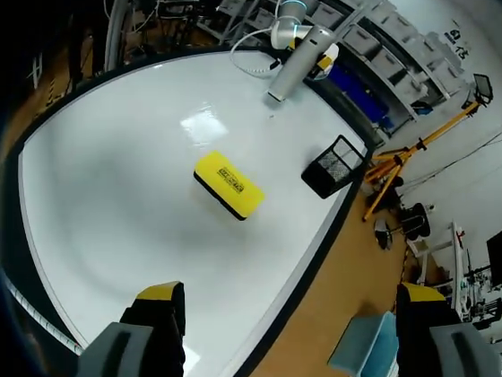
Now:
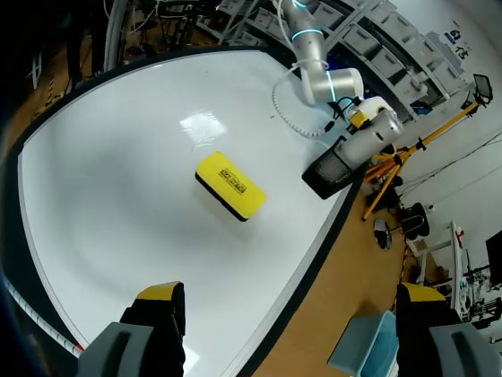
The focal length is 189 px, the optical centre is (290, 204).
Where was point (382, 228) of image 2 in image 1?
[382, 228]
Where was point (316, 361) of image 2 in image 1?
[317, 361]
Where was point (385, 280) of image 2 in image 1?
[385, 281]
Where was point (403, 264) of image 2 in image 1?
[404, 264]
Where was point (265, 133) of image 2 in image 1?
[264, 132]
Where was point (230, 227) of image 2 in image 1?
[229, 227]
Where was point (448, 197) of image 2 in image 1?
[449, 198]
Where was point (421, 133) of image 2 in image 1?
[422, 133]
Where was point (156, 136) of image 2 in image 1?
[155, 136]
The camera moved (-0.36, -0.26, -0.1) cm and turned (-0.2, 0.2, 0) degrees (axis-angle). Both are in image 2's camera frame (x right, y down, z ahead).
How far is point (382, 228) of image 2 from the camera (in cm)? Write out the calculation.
In image 1: (382, 228)
Lens distortion: too large to triangulate
Depth by eye ≈ 190.8 cm
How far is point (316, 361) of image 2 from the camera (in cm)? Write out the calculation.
In image 1: (317, 361)
Lens distortion: too large to triangulate
Depth by eye ≈ 94.7 cm
